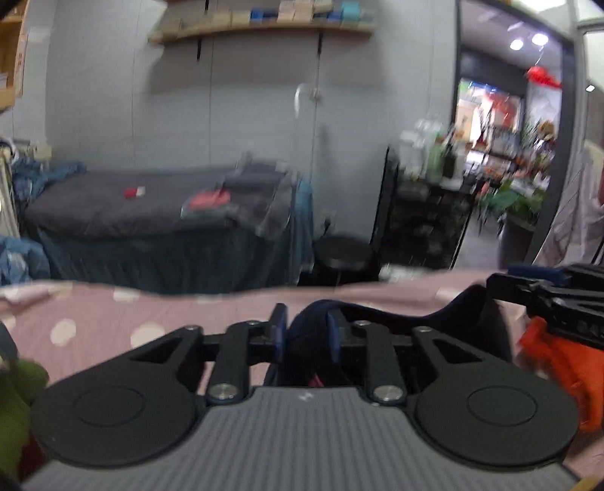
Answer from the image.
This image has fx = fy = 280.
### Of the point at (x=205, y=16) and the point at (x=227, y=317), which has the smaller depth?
the point at (x=227, y=317)

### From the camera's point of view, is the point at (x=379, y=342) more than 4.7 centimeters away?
yep

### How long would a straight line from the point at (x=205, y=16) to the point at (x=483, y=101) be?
414.3 centimeters

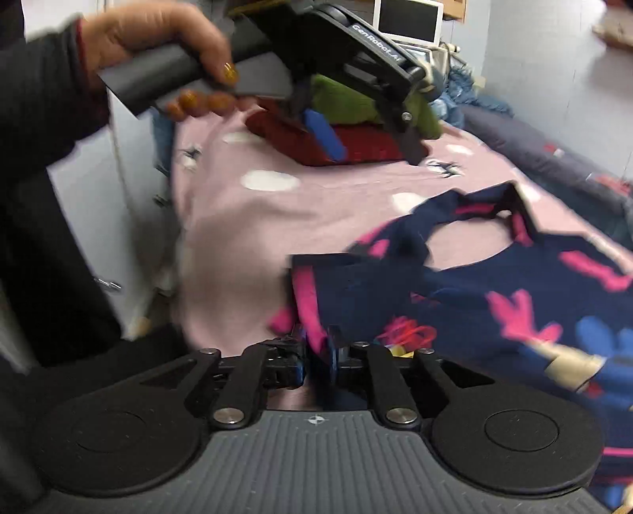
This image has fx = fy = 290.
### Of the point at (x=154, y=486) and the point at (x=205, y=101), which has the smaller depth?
the point at (x=154, y=486)

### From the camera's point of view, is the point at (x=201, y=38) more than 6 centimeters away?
yep

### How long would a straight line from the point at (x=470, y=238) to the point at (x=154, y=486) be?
37.8 centimeters

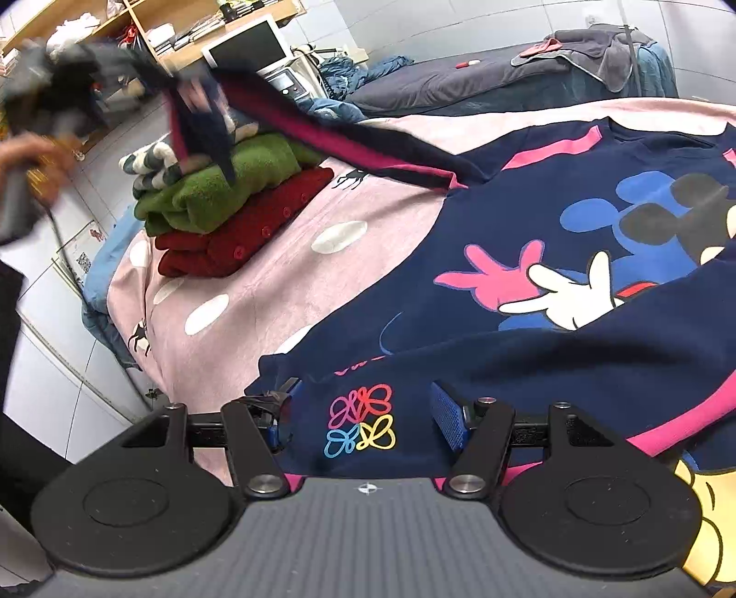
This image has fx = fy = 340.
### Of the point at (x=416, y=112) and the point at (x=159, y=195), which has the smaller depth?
the point at (x=159, y=195)

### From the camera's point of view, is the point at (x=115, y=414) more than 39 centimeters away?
yep

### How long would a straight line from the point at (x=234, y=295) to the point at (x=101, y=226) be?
140.3 centimeters

